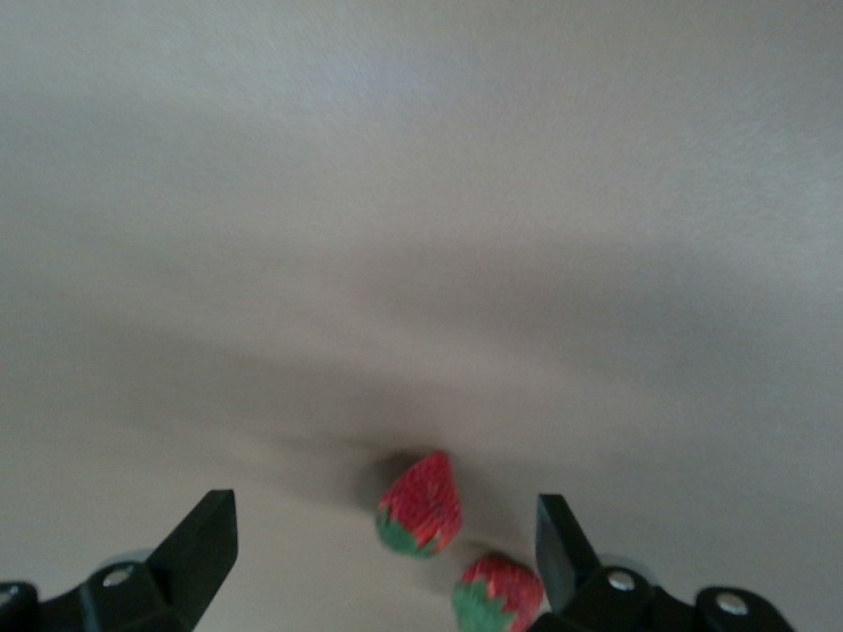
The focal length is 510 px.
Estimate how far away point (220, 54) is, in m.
0.167
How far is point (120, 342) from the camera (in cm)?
20.0
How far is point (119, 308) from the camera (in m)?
0.195
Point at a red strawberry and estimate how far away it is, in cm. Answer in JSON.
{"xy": [419, 514], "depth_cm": 18.3}
